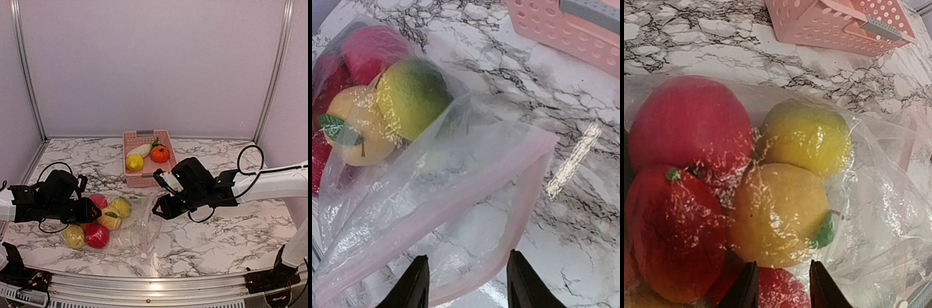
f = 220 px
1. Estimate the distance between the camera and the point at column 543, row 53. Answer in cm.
19.5 cm
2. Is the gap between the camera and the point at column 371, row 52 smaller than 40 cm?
yes
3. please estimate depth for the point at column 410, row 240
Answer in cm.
16.0 cm
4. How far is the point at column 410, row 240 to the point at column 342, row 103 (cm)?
12.4 cm
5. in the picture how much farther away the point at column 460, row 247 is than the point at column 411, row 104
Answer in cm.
3.0 cm
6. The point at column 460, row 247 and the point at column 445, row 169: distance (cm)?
7.5 cm
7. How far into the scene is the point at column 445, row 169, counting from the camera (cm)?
16.2 cm
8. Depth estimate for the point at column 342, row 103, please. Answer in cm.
16.1 cm
